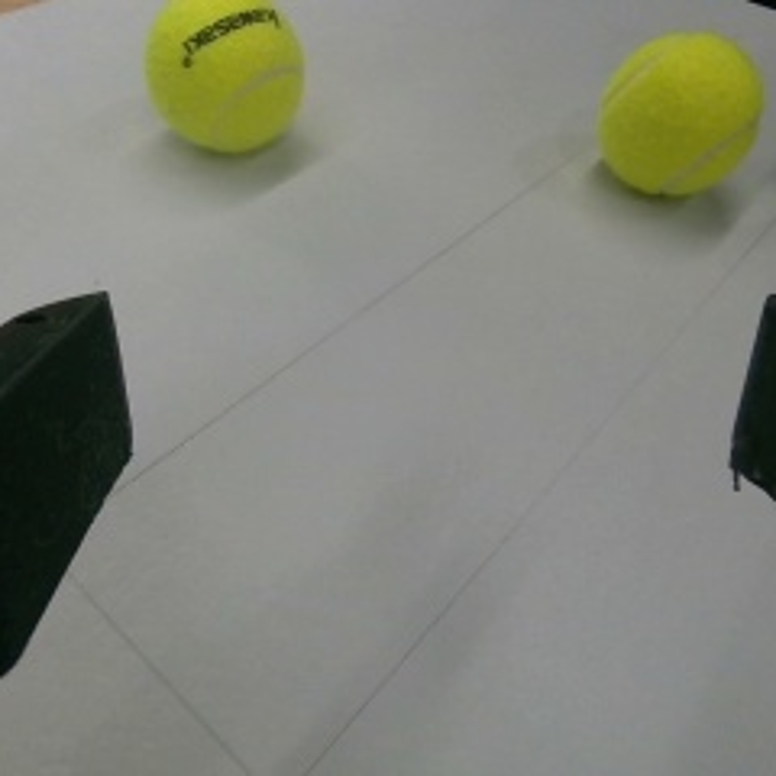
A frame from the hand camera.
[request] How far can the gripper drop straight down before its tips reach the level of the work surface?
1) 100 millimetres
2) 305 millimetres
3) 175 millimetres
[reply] 1)
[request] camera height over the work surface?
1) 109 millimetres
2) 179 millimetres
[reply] 2)
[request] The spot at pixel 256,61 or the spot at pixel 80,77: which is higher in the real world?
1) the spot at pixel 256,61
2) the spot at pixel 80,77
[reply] 1)
